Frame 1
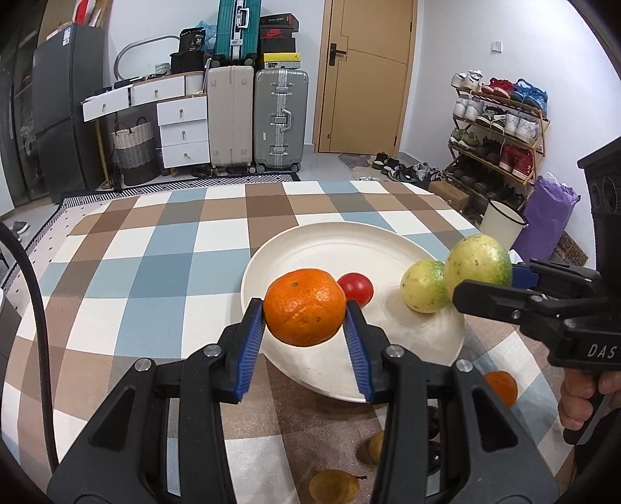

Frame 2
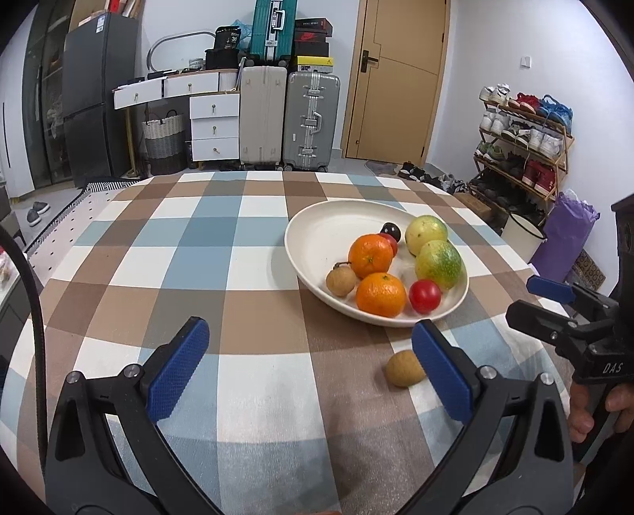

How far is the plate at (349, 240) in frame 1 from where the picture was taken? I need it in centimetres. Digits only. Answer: 32
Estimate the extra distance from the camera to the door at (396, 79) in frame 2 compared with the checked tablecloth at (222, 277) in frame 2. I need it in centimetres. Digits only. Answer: 207
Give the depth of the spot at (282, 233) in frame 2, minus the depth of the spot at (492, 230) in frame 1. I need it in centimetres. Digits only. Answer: -76
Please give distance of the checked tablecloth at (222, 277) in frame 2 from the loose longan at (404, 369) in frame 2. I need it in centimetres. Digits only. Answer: 21
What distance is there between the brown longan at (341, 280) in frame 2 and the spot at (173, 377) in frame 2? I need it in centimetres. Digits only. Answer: 18
